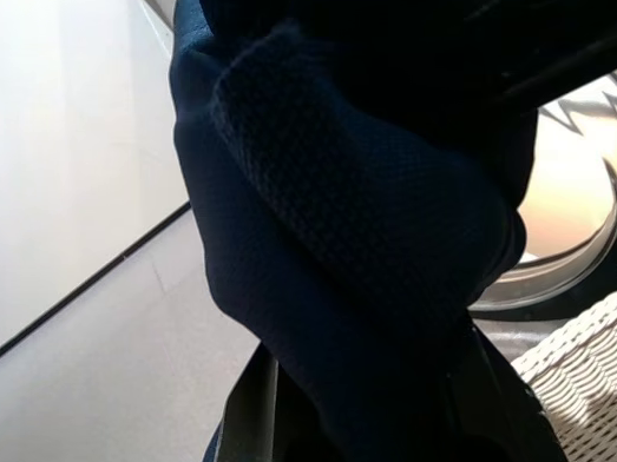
For the surface at (125, 152) versus the surface at (601, 374), closer to the camera is the surface at (601, 374).
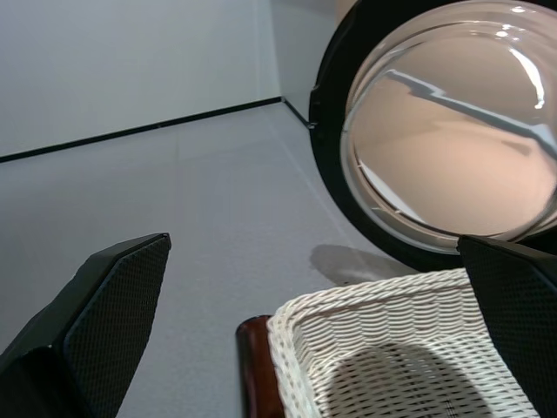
For the surface at (513, 278) versus the surface at (276, 97), closer to the camera is the surface at (513, 278).
